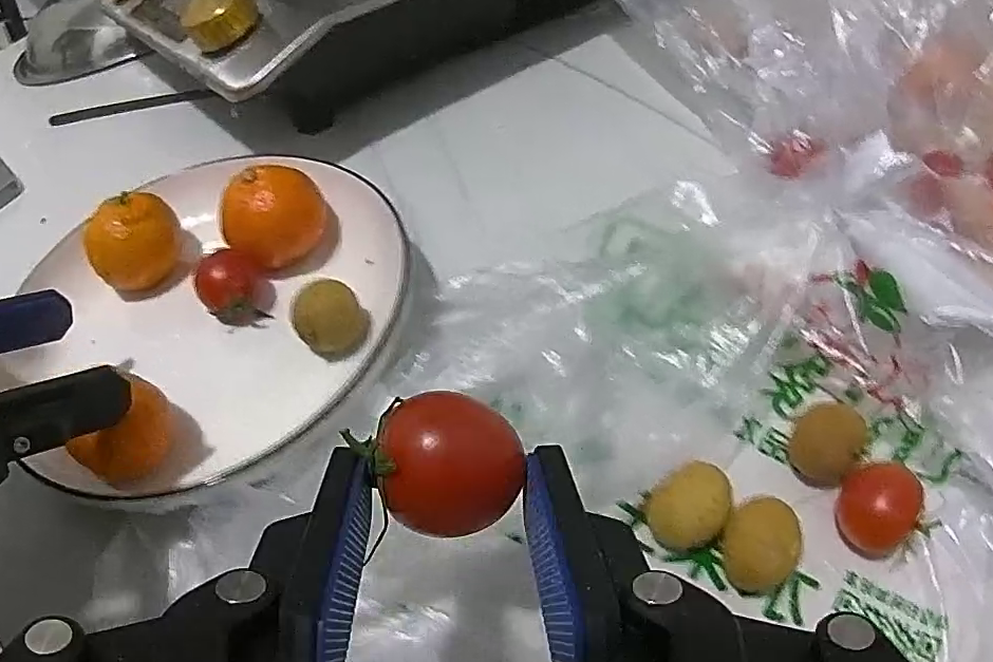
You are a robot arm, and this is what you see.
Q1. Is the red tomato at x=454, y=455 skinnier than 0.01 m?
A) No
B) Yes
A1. A

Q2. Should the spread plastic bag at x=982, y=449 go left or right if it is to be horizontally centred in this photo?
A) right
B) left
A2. B

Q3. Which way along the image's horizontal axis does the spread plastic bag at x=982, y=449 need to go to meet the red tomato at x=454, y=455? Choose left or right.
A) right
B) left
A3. B

